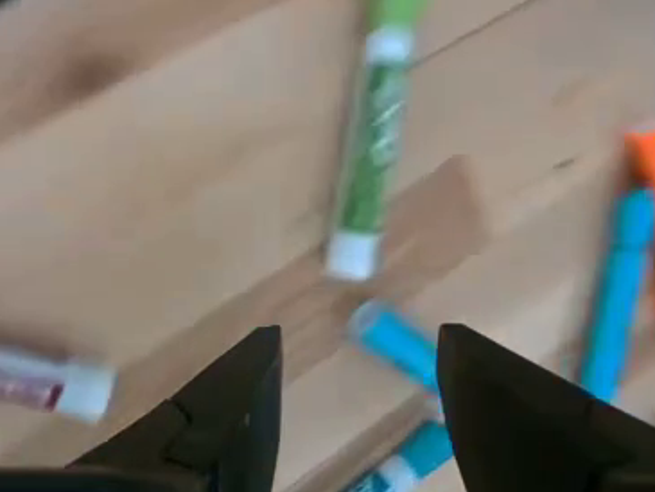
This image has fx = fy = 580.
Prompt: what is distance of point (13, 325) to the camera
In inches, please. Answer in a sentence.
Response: Point (13, 325) is at a depth of 7.6 inches.

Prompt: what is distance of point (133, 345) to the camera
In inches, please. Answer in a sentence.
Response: Point (133, 345) is at a depth of 8.3 inches.

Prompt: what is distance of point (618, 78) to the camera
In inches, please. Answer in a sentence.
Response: Point (618, 78) is at a depth of 11.0 inches.

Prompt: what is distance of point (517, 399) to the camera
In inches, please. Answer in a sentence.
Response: Point (517, 399) is at a depth of 3.0 inches.

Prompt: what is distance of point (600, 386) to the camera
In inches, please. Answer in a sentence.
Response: Point (600, 386) is at a depth of 11.8 inches.

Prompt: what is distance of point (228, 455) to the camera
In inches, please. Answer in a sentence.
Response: Point (228, 455) is at a depth of 2.5 inches.

